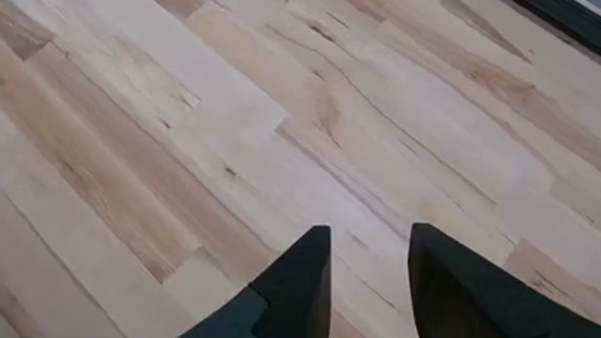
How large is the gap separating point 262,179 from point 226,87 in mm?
98

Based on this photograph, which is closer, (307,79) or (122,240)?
(122,240)

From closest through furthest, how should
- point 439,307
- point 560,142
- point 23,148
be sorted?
point 439,307, point 560,142, point 23,148

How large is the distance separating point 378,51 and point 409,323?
0.242m

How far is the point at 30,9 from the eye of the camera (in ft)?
1.669

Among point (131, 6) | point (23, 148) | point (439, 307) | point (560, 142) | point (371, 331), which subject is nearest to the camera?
point (439, 307)

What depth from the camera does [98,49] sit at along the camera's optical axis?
1.578 feet

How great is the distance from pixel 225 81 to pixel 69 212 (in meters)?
0.176

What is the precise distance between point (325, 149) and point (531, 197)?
0.571ft

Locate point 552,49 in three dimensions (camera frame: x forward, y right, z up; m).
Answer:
(0.428, 0.231, 0.109)

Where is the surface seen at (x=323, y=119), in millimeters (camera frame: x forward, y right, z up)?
(428, 21, 43)

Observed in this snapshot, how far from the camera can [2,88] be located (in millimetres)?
477

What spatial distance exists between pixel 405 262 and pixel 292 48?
223 millimetres

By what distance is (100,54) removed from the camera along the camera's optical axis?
1.570 ft

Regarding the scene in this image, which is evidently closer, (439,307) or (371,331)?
(439,307)

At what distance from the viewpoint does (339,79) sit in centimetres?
44.1

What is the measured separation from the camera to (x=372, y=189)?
0.401m

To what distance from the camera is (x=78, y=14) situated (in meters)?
0.500

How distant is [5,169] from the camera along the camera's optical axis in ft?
1.459

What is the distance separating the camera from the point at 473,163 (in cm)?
39.9

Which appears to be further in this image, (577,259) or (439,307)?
(577,259)

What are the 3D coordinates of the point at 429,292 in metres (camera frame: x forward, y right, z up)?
(0.090, 0.024, -0.023)

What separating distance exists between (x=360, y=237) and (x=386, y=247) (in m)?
0.022
